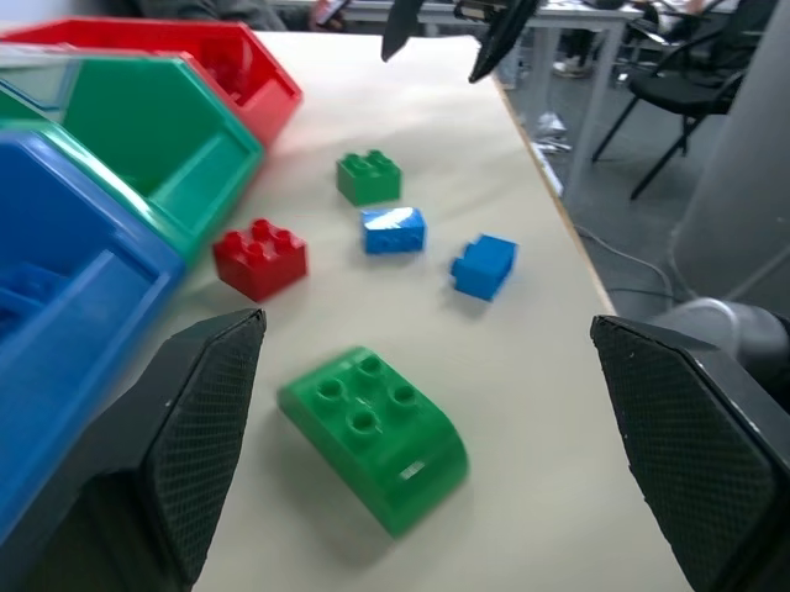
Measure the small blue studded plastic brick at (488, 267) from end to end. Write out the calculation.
Actual size ≈ 2.5 cm
Opposite edges: (458, 258), (508, 274)
Apparent size = sqrt((508 - 458)^2 + (274 - 258)^2) = 52 px
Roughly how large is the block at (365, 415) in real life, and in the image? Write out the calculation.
Actual size ≈ 5.6 cm
Opposite edges: (322, 365), (440, 500)
Apparent size = sqrt((440 - 322)^2 + (500 - 365)^2) = 179 px
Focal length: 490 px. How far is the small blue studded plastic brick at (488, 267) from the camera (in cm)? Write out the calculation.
Depth = focal length * actual size / apparent size = 490 * 2.5 / 52 = 23.6 cm
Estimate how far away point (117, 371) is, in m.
0.144
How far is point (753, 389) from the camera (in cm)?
6.8
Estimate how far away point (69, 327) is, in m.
0.137
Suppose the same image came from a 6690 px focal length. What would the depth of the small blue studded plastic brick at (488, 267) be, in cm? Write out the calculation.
Depth = focal length * actual size / apparent size = 6690 * 2.5 / 52 = 321.6 cm
